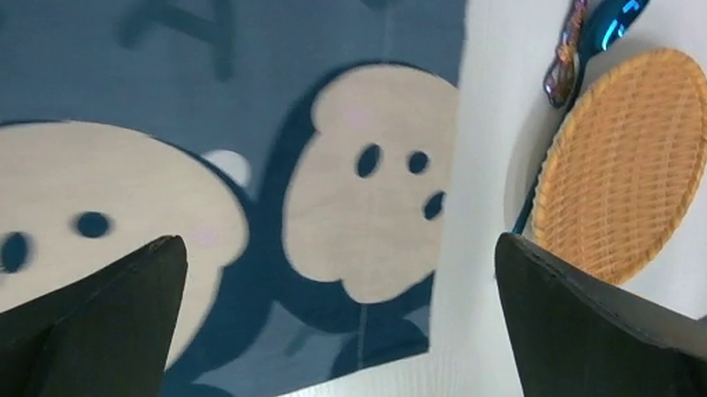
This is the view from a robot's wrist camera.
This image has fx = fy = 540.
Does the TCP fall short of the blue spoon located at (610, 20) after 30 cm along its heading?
No
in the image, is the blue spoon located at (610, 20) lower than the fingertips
No
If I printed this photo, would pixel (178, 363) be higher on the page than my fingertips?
No
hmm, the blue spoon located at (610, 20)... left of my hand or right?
right
